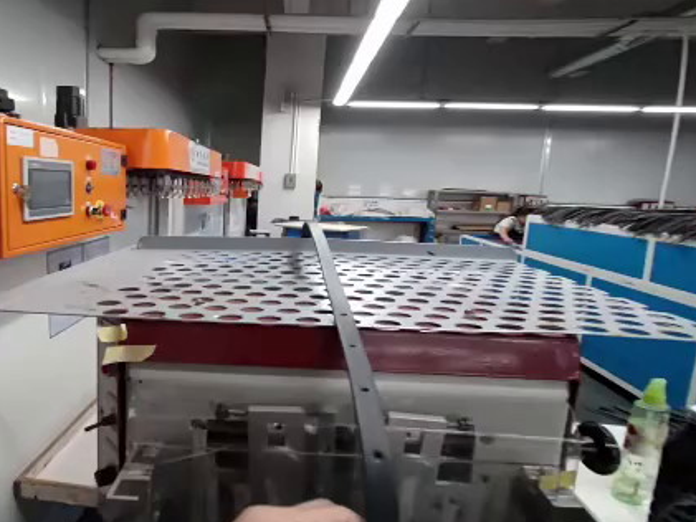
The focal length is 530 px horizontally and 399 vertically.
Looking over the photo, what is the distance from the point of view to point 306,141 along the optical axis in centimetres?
735.7

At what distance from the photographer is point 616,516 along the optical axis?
751 mm

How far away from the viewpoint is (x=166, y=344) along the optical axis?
1.281 feet

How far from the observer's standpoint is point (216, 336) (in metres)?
0.40

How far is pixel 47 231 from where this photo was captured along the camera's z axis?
0.94 metres

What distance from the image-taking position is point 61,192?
38.34 inches
